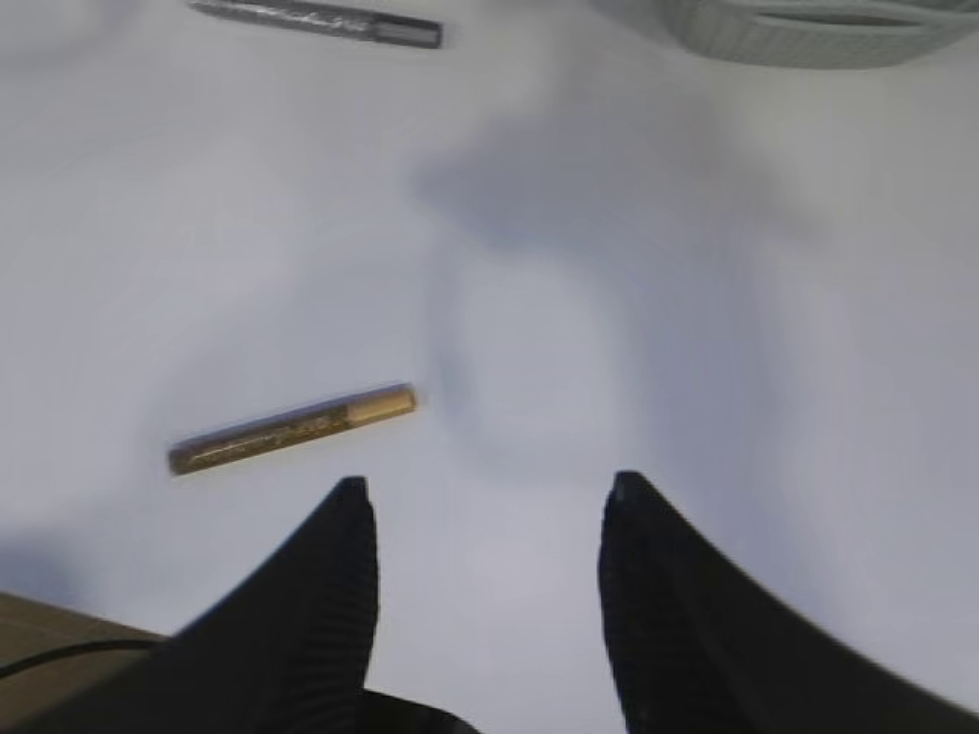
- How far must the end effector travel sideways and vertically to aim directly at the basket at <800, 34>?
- Right 12.9 cm, then up 5.8 cm.
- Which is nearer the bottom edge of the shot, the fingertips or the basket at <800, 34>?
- The fingertips.
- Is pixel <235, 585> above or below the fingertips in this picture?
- Below.
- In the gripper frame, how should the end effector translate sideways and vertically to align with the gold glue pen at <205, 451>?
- Left 13.7 cm, then down 13.7 cm.
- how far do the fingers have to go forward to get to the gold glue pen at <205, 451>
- Approximately 22.6 cm.
